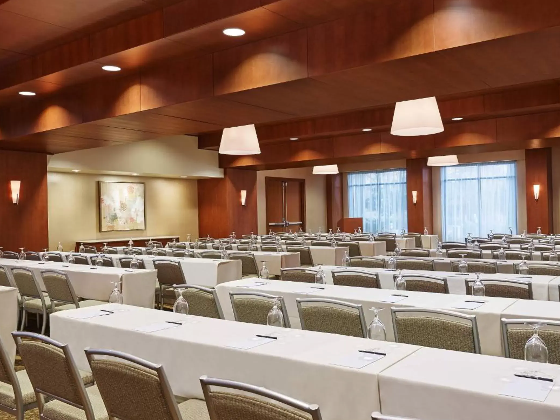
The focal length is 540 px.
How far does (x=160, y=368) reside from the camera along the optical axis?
2.23 meters

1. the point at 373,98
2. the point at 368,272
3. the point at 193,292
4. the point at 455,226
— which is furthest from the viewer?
the point at 455,226

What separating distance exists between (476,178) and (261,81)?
1476 centimetres

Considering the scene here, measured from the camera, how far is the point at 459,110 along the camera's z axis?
35.8ft

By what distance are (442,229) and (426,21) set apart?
51.7ft

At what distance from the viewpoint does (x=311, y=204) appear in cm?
2281

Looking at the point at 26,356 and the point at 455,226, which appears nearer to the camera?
the point at 26,356

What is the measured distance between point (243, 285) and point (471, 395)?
3466 millimetres

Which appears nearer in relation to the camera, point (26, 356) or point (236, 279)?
point (26, 356)

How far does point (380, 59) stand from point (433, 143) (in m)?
8.31

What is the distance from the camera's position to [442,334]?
10.3 feet

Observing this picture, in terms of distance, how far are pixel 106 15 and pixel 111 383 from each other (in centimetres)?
475

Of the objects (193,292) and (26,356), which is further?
(193,292)

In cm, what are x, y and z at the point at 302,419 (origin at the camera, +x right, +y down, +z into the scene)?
(7, 69, 177)

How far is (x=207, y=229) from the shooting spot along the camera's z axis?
60.9ft

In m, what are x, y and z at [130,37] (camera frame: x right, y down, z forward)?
(-1.66, -1.93, 6.34)

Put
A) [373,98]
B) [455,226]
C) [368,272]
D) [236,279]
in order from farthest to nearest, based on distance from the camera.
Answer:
1. [455,226]
2. [236,279]
3. [373,98]
4. [368,272]

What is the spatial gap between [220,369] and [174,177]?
1490 centimetres

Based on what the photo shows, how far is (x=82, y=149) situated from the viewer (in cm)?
1309

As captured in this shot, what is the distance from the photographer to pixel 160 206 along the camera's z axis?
17.6m

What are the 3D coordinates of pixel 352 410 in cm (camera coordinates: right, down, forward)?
(32, 88, 234)

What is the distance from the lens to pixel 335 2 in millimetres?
5101

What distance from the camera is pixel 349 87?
6225mm
